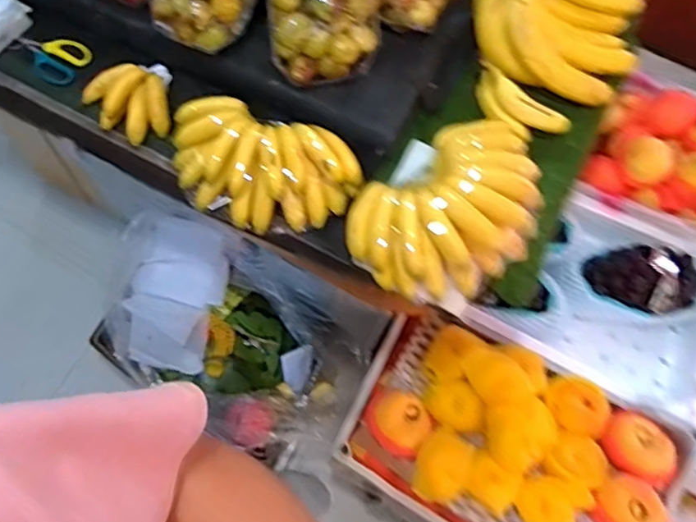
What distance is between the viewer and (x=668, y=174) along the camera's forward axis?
123.3 centimetres

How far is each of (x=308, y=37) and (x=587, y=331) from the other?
83.2 centimetres

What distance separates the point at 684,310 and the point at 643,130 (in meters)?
0.369

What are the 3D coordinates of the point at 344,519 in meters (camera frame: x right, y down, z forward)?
(-0.021, 0.605, 1.489)

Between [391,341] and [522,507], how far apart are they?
331mm

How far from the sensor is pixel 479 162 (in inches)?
30.10

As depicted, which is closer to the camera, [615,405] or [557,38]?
[557,38]

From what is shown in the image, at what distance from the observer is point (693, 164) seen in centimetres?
124.0

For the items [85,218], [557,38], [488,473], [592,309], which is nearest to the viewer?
[557,38]

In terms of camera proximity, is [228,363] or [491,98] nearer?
[491,98]

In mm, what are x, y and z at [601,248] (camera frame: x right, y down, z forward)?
(487, -33, 1250)

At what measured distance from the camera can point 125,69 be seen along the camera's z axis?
2.626ft

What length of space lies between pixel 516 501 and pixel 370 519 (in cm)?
50.2

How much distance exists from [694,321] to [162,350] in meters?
1.060

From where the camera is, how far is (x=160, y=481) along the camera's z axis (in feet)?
1.079

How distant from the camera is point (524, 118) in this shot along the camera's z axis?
2.697 feet

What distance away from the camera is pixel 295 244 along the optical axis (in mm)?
767

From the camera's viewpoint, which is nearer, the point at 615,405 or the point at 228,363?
the point at 615,405

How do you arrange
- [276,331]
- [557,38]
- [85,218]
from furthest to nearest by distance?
1. [85,218]
2. [276,331]
3. [557,38]

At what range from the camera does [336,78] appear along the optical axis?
2.512 ft

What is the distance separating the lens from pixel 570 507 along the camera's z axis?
104.8 cm

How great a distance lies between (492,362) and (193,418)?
0.816 m

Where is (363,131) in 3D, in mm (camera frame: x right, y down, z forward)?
(18, -176, 795)
